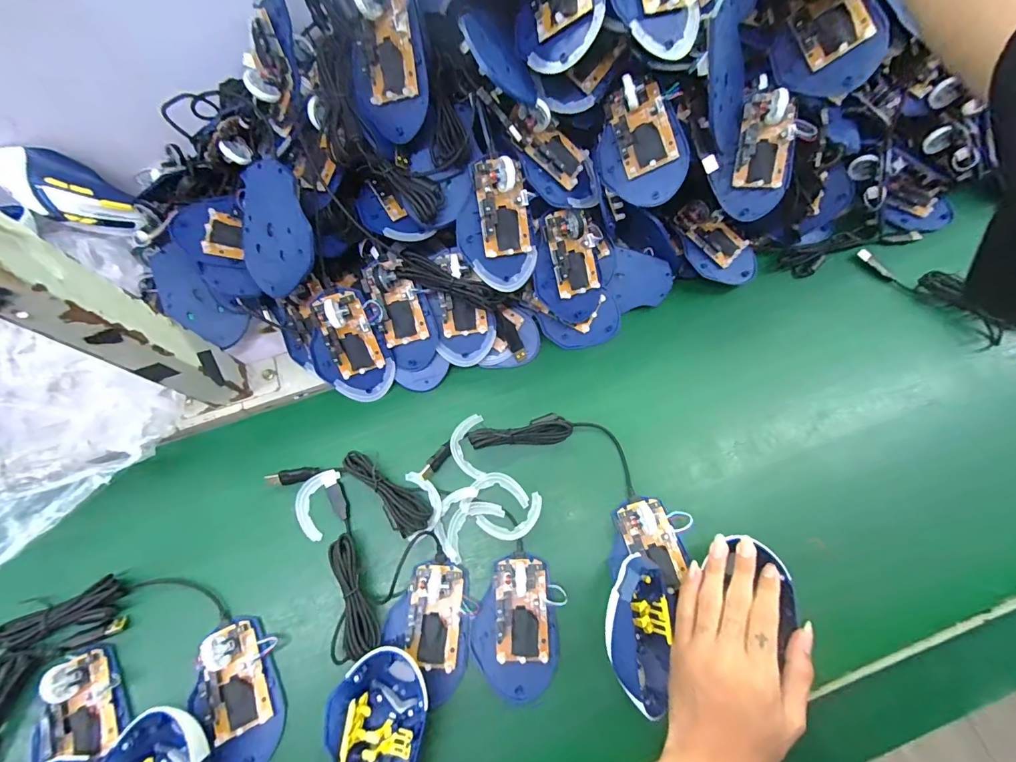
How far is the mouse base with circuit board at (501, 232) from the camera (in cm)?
38.0
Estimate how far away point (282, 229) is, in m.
0.370
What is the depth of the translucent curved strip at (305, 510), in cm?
41.0
